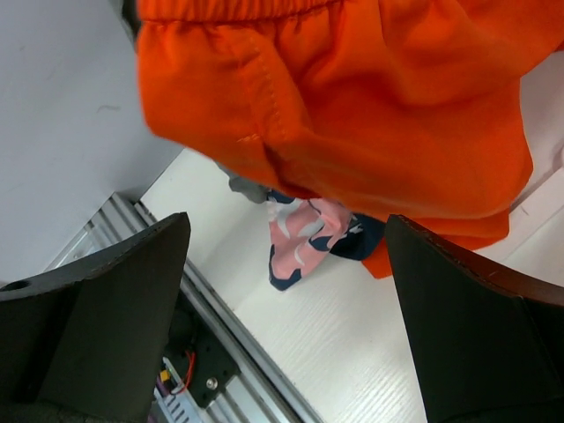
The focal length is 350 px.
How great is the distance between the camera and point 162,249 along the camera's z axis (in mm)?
120

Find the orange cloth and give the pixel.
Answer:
(352, 106)

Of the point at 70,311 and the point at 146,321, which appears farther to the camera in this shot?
the point at 146,321

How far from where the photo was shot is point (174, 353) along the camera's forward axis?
1.489 feet

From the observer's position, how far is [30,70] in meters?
0.451

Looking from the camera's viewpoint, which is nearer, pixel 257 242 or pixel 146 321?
pixel 146 321

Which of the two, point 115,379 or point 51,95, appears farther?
point 51,95

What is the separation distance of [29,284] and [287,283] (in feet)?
1.267

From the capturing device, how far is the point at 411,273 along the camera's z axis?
0.407ft

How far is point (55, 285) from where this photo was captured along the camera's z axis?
72 mm

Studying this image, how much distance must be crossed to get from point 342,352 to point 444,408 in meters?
0.323

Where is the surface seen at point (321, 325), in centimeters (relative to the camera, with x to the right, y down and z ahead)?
(4.4, 13.9, 42.7)

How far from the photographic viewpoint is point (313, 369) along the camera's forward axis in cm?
41.0

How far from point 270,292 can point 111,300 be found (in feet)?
1.286

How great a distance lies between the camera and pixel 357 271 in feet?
1.436

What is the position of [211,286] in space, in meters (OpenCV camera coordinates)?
(-0.111, 0.108, 0.509)

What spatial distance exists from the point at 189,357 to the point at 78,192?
34.9cm

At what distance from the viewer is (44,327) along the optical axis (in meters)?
0.065
